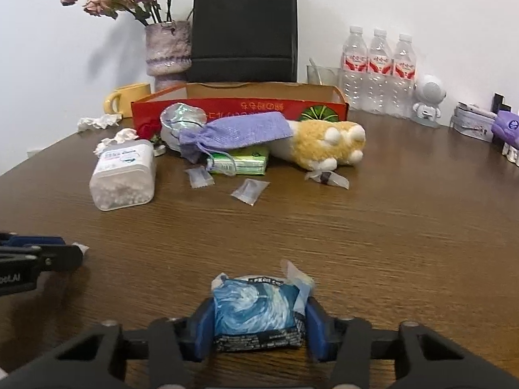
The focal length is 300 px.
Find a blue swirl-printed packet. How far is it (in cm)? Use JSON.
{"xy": [258, 311], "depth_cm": 12.6}
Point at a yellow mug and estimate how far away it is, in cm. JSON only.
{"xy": [124, 95], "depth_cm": 63.3}
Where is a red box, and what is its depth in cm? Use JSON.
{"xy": [146, 108], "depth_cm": 41.6}
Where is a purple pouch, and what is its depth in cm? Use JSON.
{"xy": [222, 135], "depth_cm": 33.4}
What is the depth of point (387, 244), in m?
0.23
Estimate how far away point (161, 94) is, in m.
0.49
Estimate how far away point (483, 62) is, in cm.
55.7
